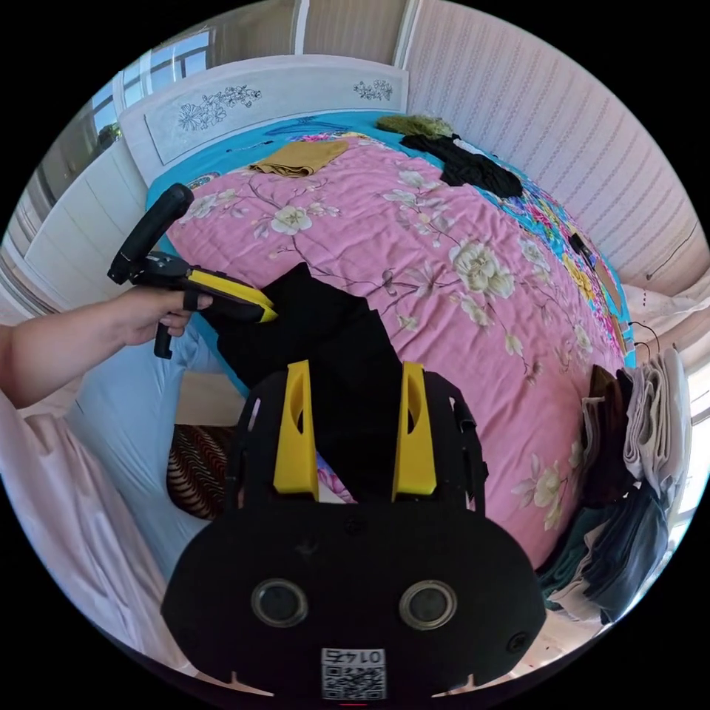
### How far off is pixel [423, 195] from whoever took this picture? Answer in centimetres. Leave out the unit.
46.4

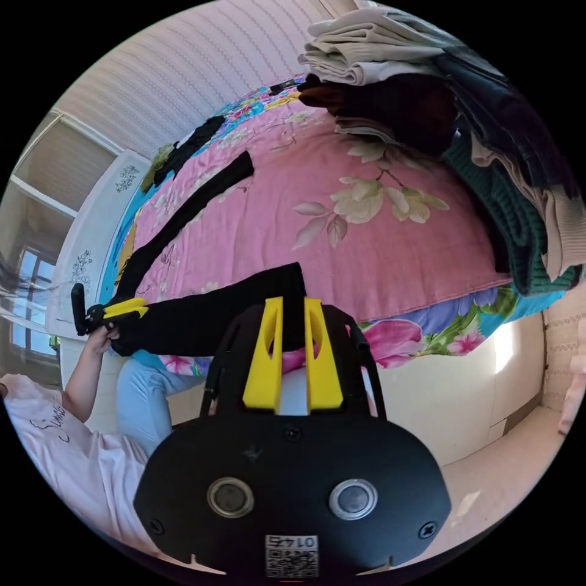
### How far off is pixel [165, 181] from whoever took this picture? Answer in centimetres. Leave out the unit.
67.3

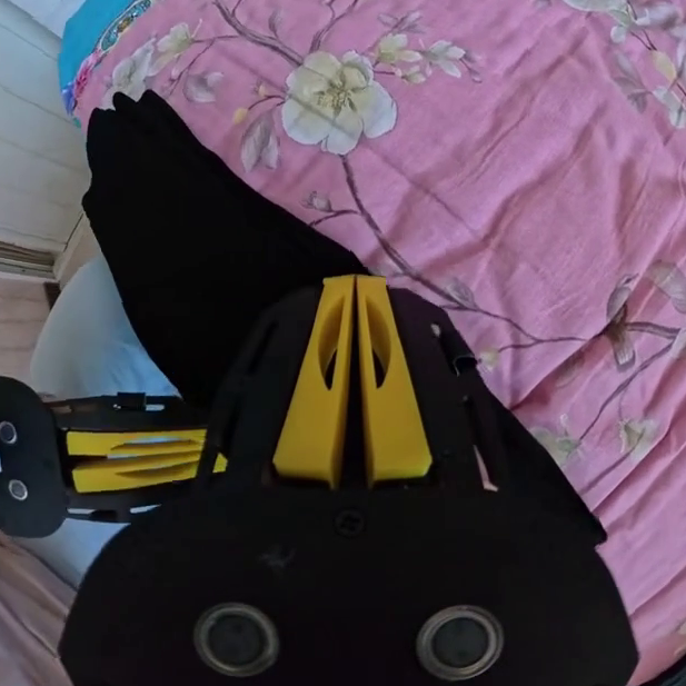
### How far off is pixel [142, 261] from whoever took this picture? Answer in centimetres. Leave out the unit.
23.6

